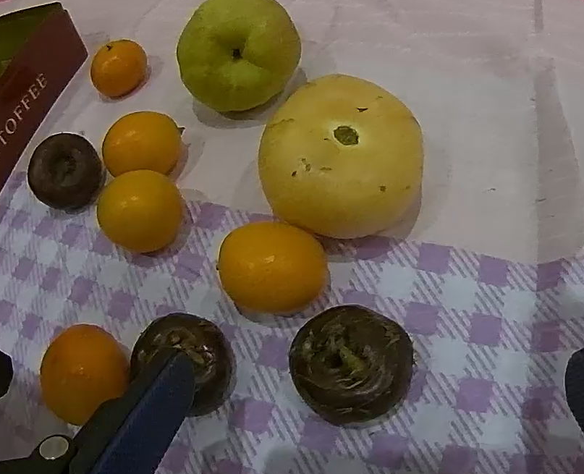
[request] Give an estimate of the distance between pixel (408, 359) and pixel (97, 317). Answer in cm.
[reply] 13.9
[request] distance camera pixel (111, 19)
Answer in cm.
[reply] 33.0
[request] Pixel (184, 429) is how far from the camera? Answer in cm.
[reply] 16.2
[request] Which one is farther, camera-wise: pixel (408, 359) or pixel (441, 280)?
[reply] pixel (441, 280)
